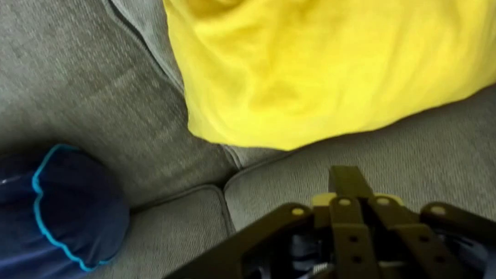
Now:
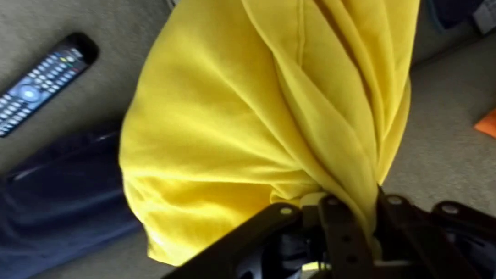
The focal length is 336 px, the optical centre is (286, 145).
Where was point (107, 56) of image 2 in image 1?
[5, 66]
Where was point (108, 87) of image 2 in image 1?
[13, 105]
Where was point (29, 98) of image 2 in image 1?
out of view
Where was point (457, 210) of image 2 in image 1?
on the gripper
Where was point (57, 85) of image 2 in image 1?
out of view
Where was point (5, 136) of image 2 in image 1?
out of view
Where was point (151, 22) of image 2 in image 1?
[69, 21]
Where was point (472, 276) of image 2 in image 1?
on the gripper
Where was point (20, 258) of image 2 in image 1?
out of view
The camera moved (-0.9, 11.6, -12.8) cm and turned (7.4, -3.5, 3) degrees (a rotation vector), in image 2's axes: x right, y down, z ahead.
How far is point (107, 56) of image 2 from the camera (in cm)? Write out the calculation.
In image 1: (5, 66)
Lens distortion: small
Corrected for the turn = (5, 66) rotated by (-7.4, 3.5, -3) degrees = (40, 126)
Disparity in y = 126 − 56 = 70 px
Pixels from centre = 126 − 145 = -19 px
Depth = (focal length × move down − pixels from centre × move ahead) / disparity = (336 × 11.6 − (-19) × (-12.8)) / 70 = (3897.6 − 243.2) / 70 = 3654.4 / 70 = 52.2 cm
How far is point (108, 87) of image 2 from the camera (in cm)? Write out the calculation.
In image 1: (13, 105)
Lens distortion: small
Corrected for the turn = (13, 105) rotated by (-7.4, 3.5, -3) degrees = (46, 162)
Disparity in y = 162 − 87 = 75 px
Pixels from centre = 162 − 145 = 17 px
Depth = (focal length × move down − pixels from centre × move ahead) / disparity = (336 × 11.6 − 17 × (-12.8)) / 75 = (3897.6 − (-217.6)) / 75 = 4115.2 / 75 = 54.9 cm
